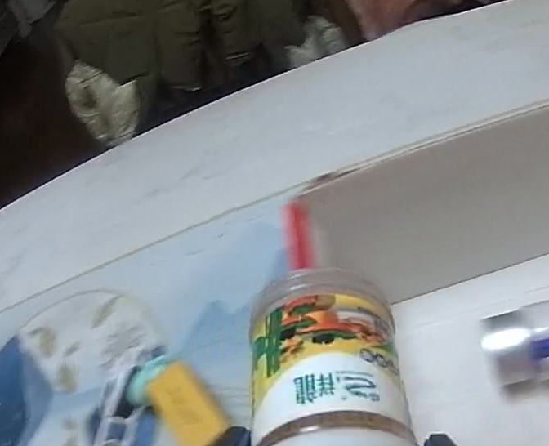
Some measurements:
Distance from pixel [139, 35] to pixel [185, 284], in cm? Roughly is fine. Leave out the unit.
93
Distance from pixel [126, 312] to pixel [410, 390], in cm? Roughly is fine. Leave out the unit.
26
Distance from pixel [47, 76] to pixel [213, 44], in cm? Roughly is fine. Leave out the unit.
253
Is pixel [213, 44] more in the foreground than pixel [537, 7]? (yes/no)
No
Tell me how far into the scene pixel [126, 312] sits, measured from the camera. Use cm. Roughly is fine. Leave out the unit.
49
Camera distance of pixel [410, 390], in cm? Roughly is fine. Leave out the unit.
33
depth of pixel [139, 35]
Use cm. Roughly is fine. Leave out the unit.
126
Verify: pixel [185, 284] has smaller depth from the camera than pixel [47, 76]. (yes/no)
Yes
